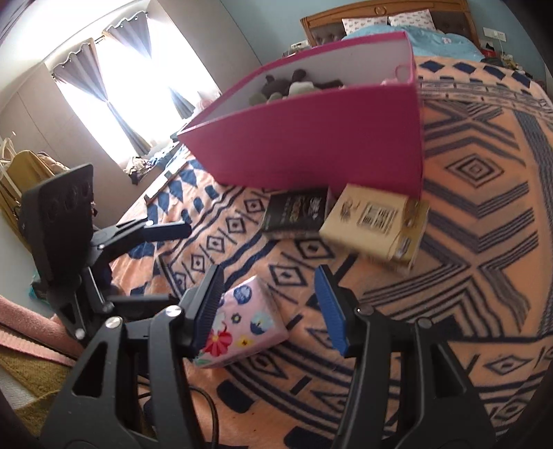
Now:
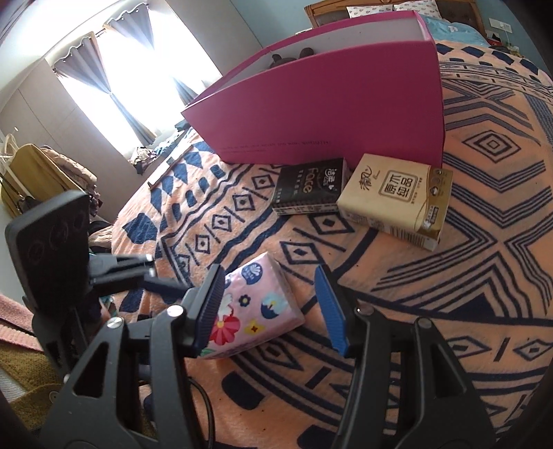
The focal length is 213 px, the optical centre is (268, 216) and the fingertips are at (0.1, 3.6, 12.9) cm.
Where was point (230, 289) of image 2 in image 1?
[223, 308]
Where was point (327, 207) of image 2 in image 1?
[311, 234]
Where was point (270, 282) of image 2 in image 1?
[258, 302]
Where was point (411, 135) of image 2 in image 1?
[390, 168]
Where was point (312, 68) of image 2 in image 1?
[302, 106]
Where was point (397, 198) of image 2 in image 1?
[374, 229]
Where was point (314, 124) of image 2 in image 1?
[302, 155]
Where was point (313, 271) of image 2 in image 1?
[298, 291]
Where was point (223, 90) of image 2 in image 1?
[218, 119]
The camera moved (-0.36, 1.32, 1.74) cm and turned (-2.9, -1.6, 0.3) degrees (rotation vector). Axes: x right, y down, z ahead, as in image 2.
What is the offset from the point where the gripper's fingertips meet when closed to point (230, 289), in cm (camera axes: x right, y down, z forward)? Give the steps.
Same point in image 1: (223, 308)
Lens distortion: small
Without the rotation = (223, 308) rotated by (2.9, 1.6, -0.3) degrees = (230, 295)
Disparity in y = 295 - 289 = 6 px, too small to triangulate
Depth by eye ≈ 13.2 cm
Right of the camera ≈ -2.5 cm
Down from the camera ≈ 4.8 cm
From the fingertips = (right, down, depth) - fingertips = (-2.5, 4.8, 13.2) - (0.1, 3.6, 12.9) = (-2.6, 1.2, 0.3) cm
Is that point where the fingertips would close? maybe
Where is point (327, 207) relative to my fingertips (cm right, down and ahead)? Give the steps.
Same point in image 1: (311, 234)
Lens distortion: small
Without the rotation = (311, 234) rotated by (2.9, 1.6, -0.3) degrees = (317, 223)
Disparity in y = 223 - 207 = 16 px
Pixels from centre = 223 - 216 = 7 px
Depth = (focal length · move down - pixels from centre · move ahead) / disparity = (213 · 1.32 - 7 · 1.74) / 16 = (281.16 - 12.18) / 16 = 268.98 / 16 = 16.8 cm
Right of the camera ≈ 4.8 cm
Down from the camera ≈ -0.8 cm
From the fingertips = (right, down, depth) - fingertips = (4.8, -0.8, 16.8) - (0.1, 3.6, 12.9) = (4.7, -4.4, 3.9) cm
Is that point where the fingertips would close? no
